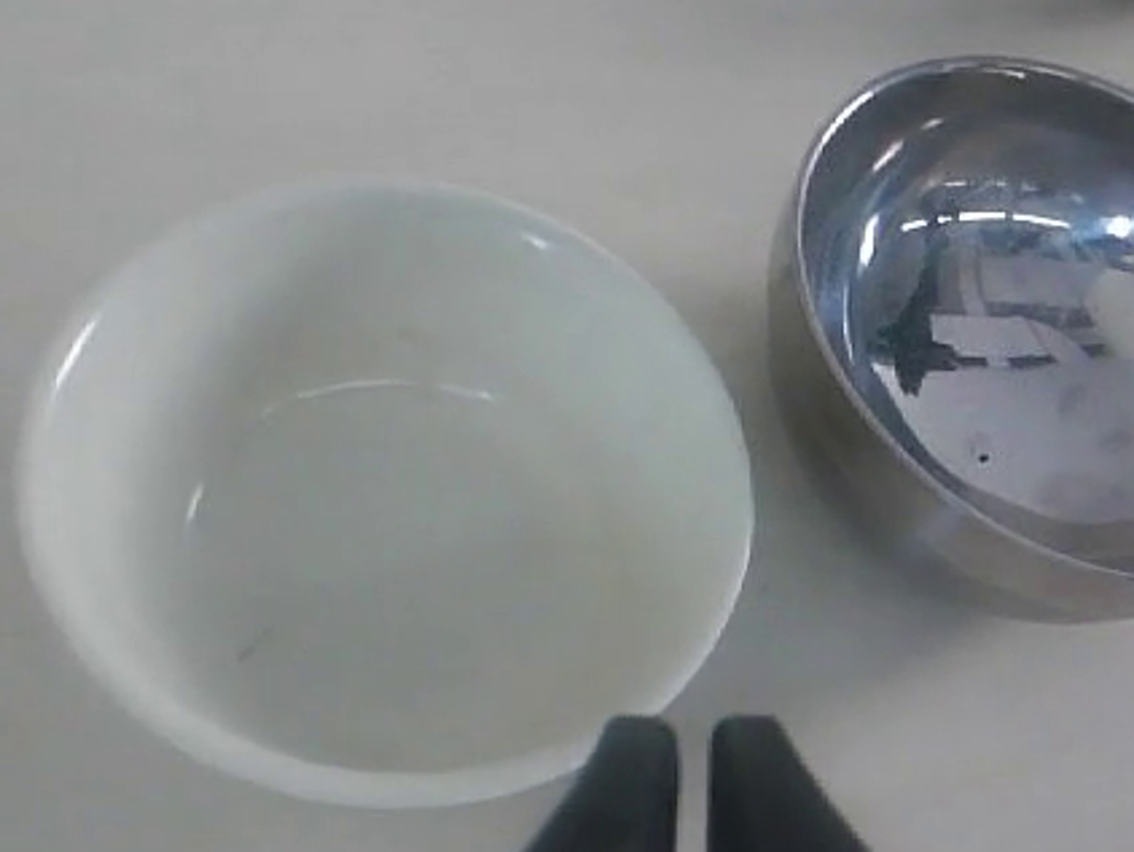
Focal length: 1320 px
[request] Estimate the camera's range to the white bowl at 382,490. In m, please. Round it. Tell me briefly.
[reply] That's 0.28 m.
[request] Before I pick it up, is the white bowl at 382,490 wider than 0.3 m? (Y/N)
[reply] N
